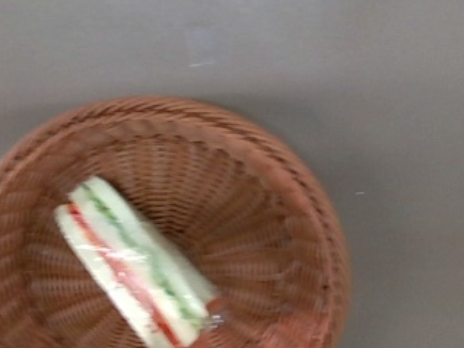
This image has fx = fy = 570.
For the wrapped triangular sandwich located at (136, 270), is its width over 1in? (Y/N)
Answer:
Y
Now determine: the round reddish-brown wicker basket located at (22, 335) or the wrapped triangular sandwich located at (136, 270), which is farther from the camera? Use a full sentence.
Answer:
Comparing how far the round reddish-brown wicker basket located at (22, 335) and the wrapped triangular sandwich located at (136, 270) are from the camera, the farther is the round reddish-brown wicker basket.
